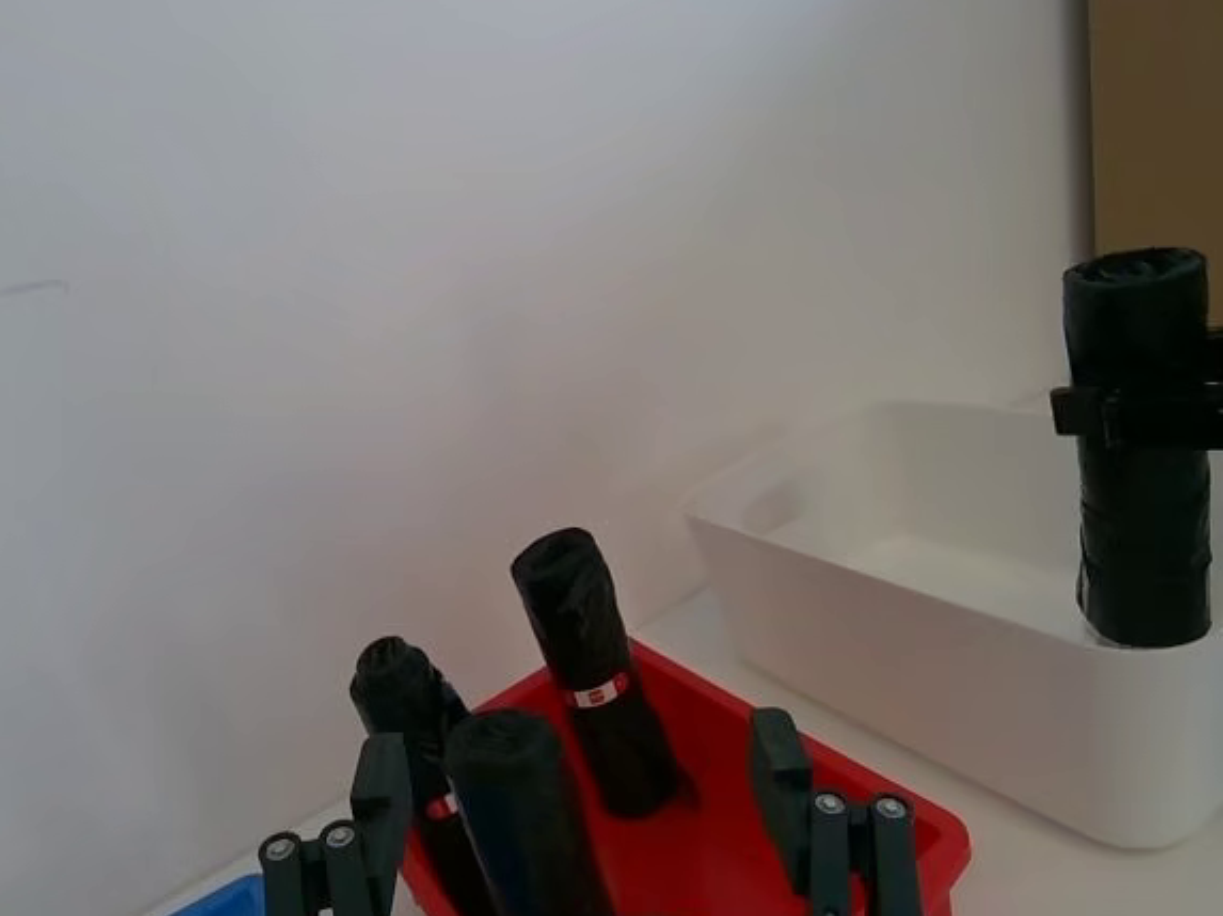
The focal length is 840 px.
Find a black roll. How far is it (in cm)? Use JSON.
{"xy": [509, 771], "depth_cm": 27.0}
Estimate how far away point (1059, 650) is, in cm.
32.4
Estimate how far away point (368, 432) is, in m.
0.504
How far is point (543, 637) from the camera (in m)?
0.403
